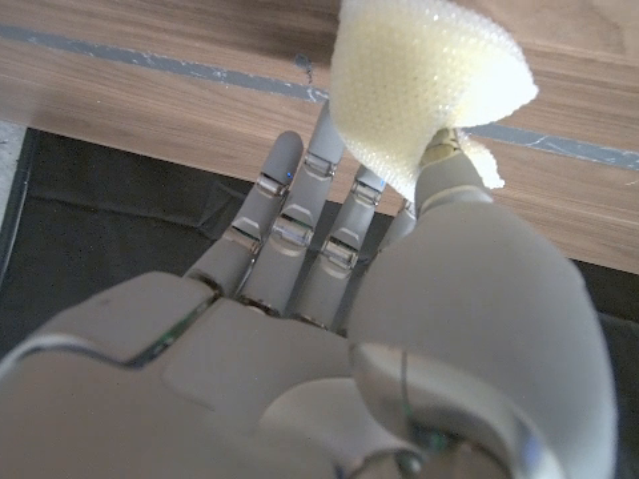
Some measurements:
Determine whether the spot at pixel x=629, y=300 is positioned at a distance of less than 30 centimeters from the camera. No
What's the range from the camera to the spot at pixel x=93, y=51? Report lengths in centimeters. About 27.0 centimeters
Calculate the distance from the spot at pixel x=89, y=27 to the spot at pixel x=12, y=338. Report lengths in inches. About 21.4 inches
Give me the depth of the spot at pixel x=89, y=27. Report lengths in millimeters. About 242 millimeters
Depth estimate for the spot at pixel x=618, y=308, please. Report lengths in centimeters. About 43.5 centimeters
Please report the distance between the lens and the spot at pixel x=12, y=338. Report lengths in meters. About 0.520 meters
